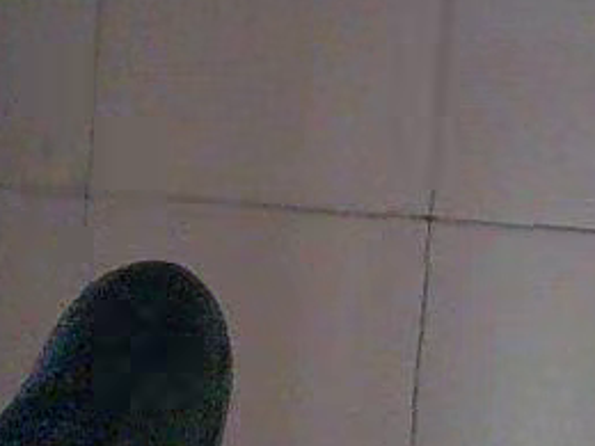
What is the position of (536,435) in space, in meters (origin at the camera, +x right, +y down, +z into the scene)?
(0.174, 0.156, 0.652)

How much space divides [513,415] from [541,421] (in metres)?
0.021

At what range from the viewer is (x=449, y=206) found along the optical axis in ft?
2.261

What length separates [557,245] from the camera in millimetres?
653

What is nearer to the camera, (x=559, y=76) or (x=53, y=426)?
(x=53, y=426)

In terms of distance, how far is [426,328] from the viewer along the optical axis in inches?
27.26

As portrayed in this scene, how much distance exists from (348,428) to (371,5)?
326 mm

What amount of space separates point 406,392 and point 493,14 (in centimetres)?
29.0

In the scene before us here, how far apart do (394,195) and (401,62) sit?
101 millimetres

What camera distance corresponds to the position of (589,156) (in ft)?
2.122

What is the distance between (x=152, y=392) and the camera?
0.268 feet

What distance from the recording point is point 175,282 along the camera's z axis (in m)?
0.099

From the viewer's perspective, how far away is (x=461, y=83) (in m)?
0.690

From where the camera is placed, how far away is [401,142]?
0.707 metres

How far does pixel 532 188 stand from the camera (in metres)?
0.663

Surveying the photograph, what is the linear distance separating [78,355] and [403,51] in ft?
2.134

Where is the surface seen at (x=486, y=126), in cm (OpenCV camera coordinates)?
(14.0, -7.1, 68.0)

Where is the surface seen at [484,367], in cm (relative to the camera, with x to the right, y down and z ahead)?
(13.8, 10.7, 67.2)

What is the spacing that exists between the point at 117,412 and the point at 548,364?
0.614 m
